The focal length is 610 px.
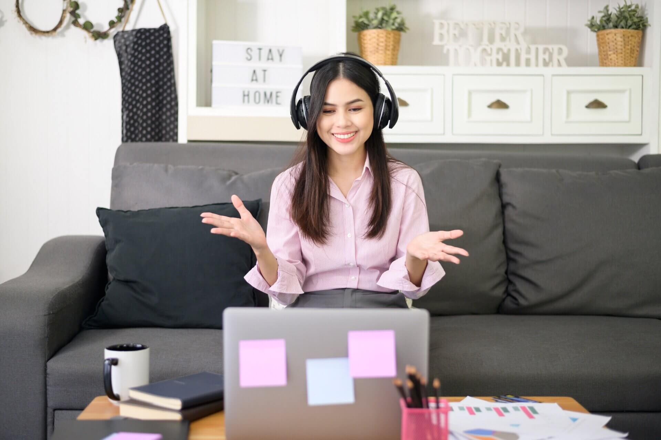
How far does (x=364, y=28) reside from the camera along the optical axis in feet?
8.04

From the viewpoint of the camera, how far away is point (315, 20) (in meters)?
2.67

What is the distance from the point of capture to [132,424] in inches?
36.4

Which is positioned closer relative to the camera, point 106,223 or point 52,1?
point 106,223

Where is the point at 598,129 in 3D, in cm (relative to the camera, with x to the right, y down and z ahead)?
(107, -36, 242)

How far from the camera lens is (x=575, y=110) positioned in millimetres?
2422

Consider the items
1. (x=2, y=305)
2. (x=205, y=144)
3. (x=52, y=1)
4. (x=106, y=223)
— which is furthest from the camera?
(x=52, y=1)

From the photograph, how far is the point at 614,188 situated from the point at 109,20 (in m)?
2.11

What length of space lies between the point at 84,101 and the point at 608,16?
2218 mm

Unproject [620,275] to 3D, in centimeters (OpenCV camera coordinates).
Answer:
(87, 17, 182)

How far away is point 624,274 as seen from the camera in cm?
182

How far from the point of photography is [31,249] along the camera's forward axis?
2654 mm

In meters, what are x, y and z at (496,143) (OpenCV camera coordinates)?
(0.70, -0.32, 2.56)

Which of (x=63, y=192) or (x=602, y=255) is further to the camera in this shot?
(x=63, y=192)

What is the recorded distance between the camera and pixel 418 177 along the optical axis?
1.65 meters

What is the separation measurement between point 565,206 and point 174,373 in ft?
4.11

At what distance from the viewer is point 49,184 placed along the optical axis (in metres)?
2.64

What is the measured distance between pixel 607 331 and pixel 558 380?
30 centimetres

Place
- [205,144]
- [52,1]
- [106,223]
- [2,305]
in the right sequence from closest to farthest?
[2,305]
[106,223]
[205,144]
[52,1]

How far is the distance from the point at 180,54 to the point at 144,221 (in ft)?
2.93

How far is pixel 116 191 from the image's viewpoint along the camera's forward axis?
1949 mm

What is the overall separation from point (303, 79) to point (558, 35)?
1709mm

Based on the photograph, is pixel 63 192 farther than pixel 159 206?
Yes
